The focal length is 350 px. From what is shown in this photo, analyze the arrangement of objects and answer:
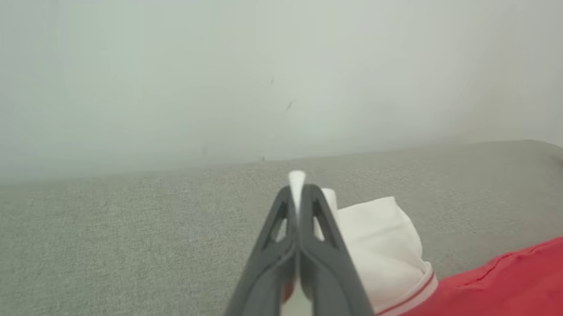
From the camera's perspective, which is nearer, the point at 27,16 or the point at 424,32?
the point at 27,16

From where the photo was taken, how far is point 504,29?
603 mm

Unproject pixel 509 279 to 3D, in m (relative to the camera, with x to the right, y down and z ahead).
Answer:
(0.193, 0.103, 0.281)

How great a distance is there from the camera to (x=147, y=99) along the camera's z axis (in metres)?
0.44

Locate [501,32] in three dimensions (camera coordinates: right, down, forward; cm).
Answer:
(37.9, -21.8, 60.3)

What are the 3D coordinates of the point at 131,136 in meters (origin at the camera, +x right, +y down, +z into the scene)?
(-0.191, -0.027, 0.456)

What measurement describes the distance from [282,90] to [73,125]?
10.52 inches

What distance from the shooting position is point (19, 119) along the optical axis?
39.7cm

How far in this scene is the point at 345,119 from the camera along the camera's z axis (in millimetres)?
574

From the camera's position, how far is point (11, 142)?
40.5cm

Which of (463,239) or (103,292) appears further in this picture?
(463,239)

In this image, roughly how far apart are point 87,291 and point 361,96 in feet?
1.53

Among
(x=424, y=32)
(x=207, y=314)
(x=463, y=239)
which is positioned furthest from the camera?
(x=424, y=32)

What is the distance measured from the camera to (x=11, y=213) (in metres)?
0.26

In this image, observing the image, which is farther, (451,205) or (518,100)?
(518,100)

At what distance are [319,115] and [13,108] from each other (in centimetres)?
38.7

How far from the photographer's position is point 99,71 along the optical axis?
0.41 metres

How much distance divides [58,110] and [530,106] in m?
0.85

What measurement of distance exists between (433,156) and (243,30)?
0.29 metres

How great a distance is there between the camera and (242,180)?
0.34 m

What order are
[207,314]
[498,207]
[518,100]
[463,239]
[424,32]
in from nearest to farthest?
1. [207,314]
2. [463,239]
3. [498,207]
4. [424,32]
5. [518,100]

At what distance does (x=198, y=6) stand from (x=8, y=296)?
1.106 feet

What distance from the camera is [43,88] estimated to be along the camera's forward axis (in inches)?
15.44
